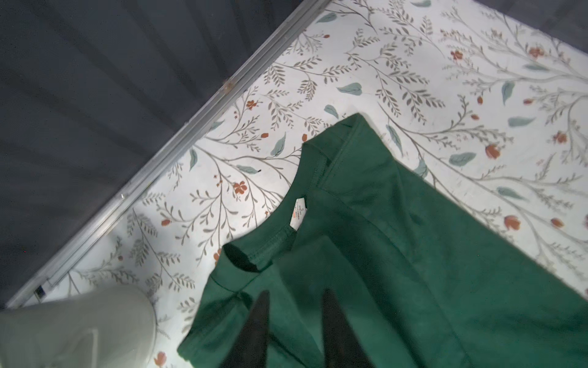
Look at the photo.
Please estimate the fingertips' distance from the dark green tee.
18.7 centimeters
